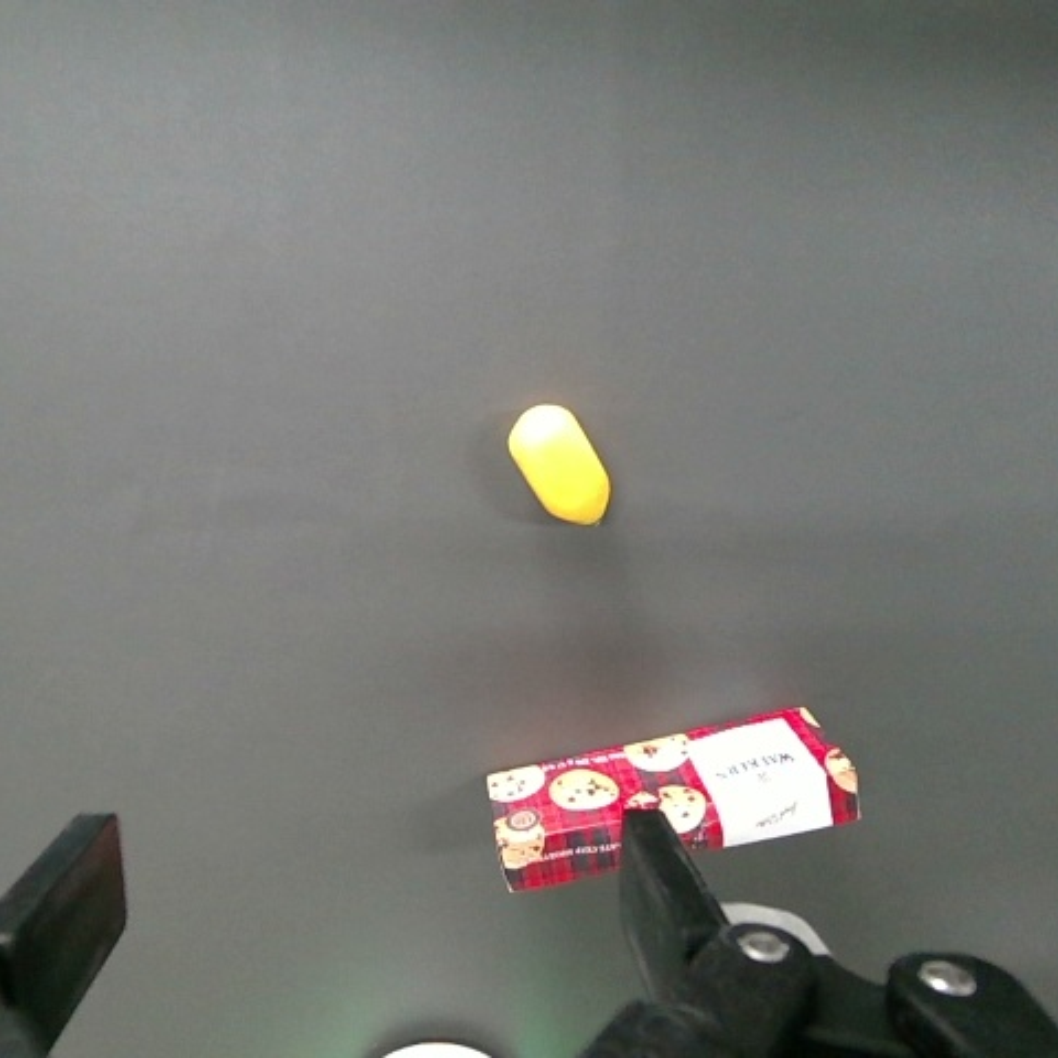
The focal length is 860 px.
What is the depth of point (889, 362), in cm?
56.7
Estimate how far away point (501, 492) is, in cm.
58.7
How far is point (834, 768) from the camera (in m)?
0.58
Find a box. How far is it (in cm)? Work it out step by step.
Pixel: (761, 776)
Opposite edges: (493, 834), (847, 759)
Size in pixels = sqrt((847 - 493)^2 + (834 - 759)^2) = 362 px
Actual size ≈ 25.1 cm
Distance from the camera = focal length * actual size / size in pixels = 860 * 25.1 / 362 = 59.6 cm
